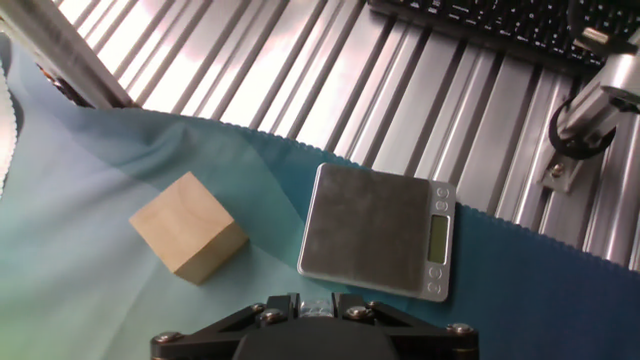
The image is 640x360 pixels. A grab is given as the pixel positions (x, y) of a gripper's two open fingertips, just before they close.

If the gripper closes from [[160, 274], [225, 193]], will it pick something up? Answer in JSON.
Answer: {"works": true}

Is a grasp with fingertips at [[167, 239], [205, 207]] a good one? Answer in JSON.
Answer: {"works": false, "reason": "too_narrow"}

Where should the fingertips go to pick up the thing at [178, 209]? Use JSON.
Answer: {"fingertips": [[153, 265], [231, 198]]}

